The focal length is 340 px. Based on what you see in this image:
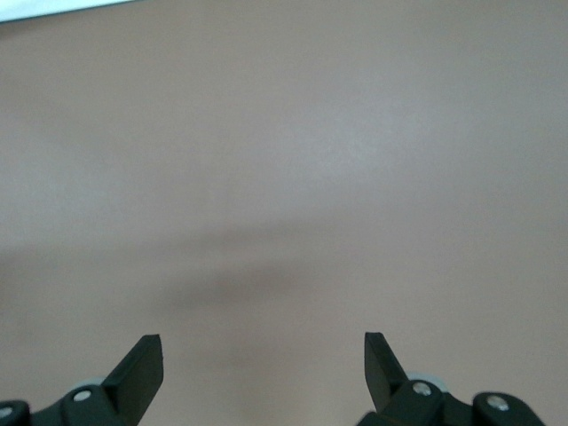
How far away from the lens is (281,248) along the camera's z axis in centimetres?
61.7

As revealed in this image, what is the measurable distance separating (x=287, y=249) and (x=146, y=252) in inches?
10.26

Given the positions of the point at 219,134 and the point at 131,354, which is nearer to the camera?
the point at 131,354

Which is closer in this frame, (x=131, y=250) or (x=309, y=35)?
(x=309, y=35)

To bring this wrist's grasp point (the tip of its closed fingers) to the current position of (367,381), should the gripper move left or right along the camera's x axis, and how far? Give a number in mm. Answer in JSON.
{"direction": "right", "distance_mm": 45}

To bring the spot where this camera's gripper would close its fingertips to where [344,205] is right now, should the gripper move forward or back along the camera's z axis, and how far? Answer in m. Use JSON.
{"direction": "forward", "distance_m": 0.440}

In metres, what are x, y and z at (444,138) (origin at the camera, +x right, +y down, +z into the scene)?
(0.268, -0.128, 0.580)

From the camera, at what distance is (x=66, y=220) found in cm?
63.5

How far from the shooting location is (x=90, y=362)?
0.658m

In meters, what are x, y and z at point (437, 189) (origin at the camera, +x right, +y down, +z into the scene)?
(0.261, -0.043, 0.588)

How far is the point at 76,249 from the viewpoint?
63.9 cm

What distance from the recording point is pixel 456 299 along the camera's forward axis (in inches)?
23.80

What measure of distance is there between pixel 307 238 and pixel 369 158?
0.176m

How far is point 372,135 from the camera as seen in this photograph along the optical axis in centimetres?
58.8

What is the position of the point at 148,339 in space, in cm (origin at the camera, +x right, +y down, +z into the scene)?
(-5.7, 5.2, 14.2)

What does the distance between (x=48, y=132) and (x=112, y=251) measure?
0.805 feet

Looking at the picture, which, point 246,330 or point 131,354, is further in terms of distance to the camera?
point 246,330

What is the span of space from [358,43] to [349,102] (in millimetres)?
97

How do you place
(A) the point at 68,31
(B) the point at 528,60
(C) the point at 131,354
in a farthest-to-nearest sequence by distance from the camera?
(A) the point at 68,31, (B) the point at 528,60, (C) the point at 131,354

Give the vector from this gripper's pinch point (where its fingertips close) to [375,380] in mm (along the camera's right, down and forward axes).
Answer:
(45, 4, -32)

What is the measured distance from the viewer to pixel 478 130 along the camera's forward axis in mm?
575

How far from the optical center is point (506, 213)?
585mm

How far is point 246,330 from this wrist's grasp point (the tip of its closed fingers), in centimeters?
50.0

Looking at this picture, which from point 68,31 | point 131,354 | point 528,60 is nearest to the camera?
point 131,354

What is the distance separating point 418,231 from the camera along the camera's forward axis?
0.599 meters

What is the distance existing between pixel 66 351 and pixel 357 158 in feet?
2.168

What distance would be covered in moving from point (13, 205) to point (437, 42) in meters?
0.811
